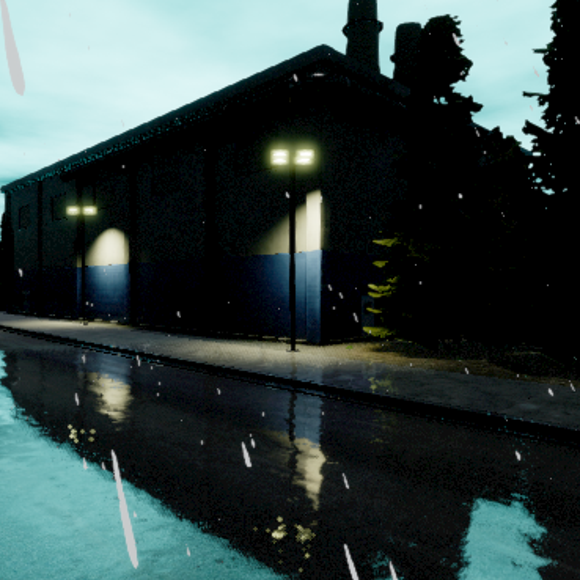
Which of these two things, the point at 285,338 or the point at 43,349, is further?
the point at 285,338

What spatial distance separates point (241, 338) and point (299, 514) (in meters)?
24.3

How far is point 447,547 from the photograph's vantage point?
6668 mm

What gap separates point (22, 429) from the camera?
11.4 metres

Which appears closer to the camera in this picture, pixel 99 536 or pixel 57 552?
pixel 57 552

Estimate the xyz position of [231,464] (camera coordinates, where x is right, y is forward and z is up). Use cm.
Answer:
(-114, 946, -334)

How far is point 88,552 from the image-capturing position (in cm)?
617

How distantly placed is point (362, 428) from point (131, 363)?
12.7m

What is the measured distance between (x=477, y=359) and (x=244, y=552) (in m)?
19.1

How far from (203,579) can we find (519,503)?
5.14 metres

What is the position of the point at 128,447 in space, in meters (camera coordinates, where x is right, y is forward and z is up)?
(-3.44, 10.31, -3.33)

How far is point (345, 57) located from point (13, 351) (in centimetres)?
2378

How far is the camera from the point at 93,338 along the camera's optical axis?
2904 centimetres

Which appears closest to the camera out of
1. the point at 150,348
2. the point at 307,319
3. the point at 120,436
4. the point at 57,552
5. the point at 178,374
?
the point at 57,552

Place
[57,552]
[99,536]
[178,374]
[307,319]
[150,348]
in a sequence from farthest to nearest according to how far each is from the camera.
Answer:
1. [307,319]
2. [150,348]
3. [178,374]
4. [99,536]
5. [57,552]

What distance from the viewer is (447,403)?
13778 mm

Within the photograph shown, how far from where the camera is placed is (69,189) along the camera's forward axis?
4959 cm

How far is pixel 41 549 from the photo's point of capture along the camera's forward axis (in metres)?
6.19

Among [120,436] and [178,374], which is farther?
[178,374]

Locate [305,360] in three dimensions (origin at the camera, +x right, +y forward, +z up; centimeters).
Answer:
(57, 2118, -300)

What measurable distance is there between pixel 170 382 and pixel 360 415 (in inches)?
287

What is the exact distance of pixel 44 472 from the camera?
28.8 feet

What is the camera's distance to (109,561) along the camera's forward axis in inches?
235
